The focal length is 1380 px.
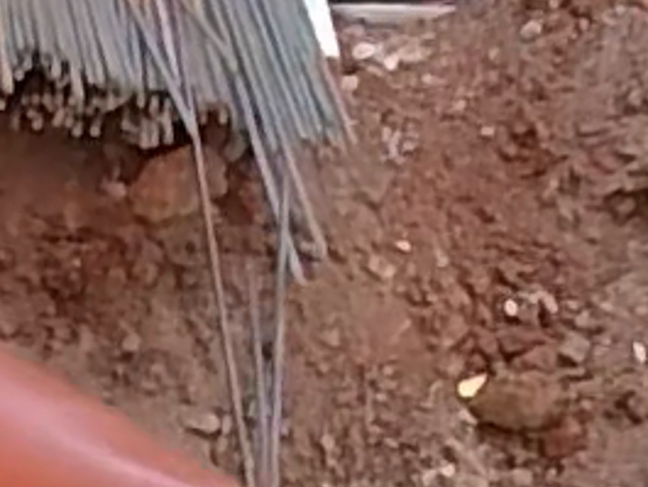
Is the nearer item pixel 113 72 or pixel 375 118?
pixel 113 72

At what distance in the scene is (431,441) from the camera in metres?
1.322

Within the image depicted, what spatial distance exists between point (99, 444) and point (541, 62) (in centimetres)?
125.4

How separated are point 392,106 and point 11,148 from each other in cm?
47.6

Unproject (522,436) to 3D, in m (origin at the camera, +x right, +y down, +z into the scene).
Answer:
(0.182, 0.179, 1.325)

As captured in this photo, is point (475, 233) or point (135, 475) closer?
point (135, 475)

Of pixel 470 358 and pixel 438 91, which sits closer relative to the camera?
pixel 470 358

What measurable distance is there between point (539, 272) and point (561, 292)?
0.029m

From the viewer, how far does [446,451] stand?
131.3 cm

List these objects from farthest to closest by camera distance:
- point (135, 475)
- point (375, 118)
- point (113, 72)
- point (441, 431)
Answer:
1. point (375, 118)
2. point (441, 431)
3. point (113, 72)
4. point (135, 475)

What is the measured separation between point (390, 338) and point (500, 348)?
0.106 metres

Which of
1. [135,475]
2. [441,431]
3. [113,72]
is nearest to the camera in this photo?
[135,475]

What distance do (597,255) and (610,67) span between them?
21.2cm

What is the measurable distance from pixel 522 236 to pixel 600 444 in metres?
0.246

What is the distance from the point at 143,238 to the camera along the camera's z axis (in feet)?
4.357

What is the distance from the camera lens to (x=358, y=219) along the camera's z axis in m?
1.412

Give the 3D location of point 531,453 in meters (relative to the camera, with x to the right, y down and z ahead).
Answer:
(0.189, 0.193, 1.314)

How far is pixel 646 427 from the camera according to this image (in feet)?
4.296

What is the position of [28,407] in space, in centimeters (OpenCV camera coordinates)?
(-7.4, 4.1, 34.1)

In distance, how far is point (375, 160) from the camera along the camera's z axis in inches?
57.04

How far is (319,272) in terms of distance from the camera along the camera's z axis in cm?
138.6

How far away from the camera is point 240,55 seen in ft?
4.182

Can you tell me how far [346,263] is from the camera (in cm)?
139.3
